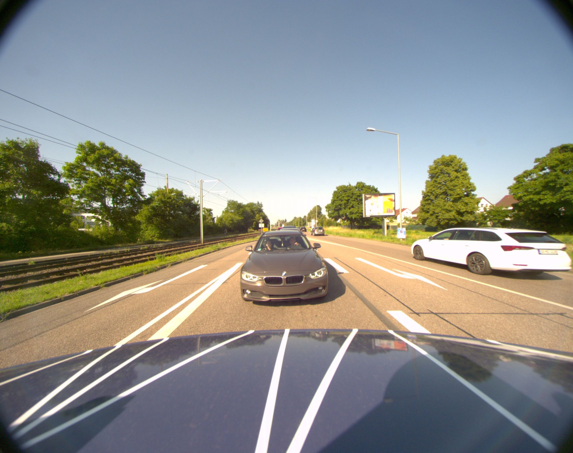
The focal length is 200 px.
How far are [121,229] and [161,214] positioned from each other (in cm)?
673

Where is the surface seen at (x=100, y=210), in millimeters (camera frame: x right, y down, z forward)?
(-20984, -1988, 22529)

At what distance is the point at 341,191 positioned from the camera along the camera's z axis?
197 ft

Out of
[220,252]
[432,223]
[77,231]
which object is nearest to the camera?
[220,252]

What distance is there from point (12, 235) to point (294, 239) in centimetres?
2329

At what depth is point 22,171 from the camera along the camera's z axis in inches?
586

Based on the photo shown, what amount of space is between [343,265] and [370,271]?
4.78ft

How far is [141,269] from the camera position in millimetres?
8667

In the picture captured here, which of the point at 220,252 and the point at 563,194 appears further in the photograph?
the point at 563,194

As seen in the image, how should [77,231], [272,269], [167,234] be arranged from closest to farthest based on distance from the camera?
[272,269] < [77,231] < [167,234]

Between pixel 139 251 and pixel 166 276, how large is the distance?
39.8ft

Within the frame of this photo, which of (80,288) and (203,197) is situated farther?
(203,197)

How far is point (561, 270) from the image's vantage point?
434cm

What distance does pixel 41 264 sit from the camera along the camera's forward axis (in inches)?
456

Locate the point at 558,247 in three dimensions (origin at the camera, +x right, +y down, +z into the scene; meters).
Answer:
(6.10, 0.43, 4.53)

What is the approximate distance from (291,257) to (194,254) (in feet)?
35.1

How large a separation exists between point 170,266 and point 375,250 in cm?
1207

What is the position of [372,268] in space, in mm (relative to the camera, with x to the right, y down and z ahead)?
(3296, 1539, 7801)

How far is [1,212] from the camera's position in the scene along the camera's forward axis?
52.5 ft

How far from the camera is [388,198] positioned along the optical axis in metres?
24.1

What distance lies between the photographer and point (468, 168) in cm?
3776

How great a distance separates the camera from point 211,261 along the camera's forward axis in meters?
10.9
